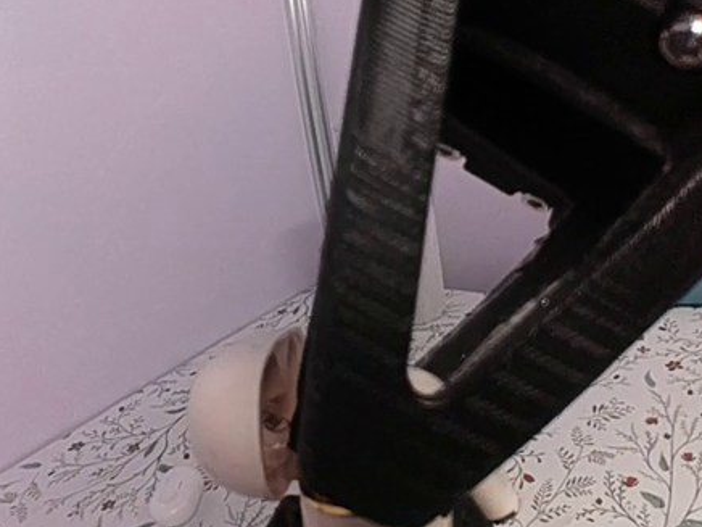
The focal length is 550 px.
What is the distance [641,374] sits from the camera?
0.482 m

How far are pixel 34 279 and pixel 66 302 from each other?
0.158 feet

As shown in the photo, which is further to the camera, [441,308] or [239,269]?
[239,269]

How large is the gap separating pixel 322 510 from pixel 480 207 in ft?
2.422

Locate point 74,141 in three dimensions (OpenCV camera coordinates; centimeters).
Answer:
(-31.1, -13.4, 55.4)

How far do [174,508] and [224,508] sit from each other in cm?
4.1

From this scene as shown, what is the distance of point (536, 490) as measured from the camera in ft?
1.231

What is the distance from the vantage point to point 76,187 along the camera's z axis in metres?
0.562

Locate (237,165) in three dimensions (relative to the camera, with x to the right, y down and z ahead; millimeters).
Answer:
(-162, -138, 760)

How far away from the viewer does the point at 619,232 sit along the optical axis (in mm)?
53

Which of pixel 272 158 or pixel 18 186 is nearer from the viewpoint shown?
pixel 18 186

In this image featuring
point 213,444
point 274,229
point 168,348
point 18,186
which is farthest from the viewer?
point 274,229

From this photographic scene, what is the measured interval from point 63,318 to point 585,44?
0.618 meters

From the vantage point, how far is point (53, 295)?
21.60 inches

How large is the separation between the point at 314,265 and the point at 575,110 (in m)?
0.847

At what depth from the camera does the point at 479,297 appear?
29.04 inches

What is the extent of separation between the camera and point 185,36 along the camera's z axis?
664mm

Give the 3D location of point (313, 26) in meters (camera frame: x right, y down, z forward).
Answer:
(-0.063, -0.378, 0.824)

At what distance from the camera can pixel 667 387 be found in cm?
45.0

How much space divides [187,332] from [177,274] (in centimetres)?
7.9

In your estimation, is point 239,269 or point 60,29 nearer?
point 60,29

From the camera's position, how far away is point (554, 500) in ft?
1.185

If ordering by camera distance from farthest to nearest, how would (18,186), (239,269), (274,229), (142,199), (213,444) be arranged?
1. (274,229)
2. (239,269)
3. (142,199)
4. (18,186)
5. (213,444)
